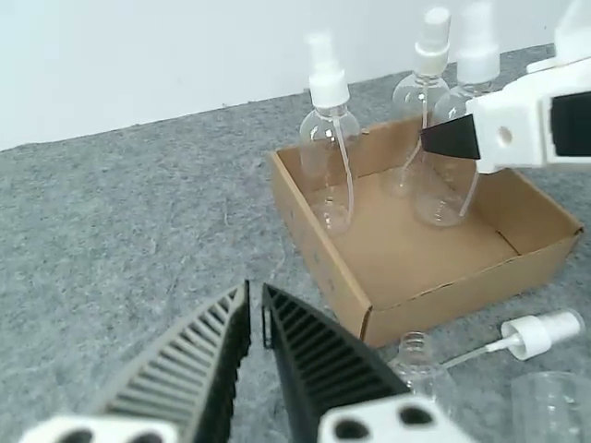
Can you tell how far the spot at <30, 236> is from the camera, in centimetres? A rough figure will do.
41 centimetres.
Depth estimate for the spot at <453, 216>, please. Answer in centimetres. A rough figure will do.
38 centimetres.
The spot at <484, 260> is less than 50 centimetres from camera, true?
Yes.
Which of the spot at <102, 70> or the spot at <256, 218> is the shorter distance from the camera?
The spot at <256, 218>.
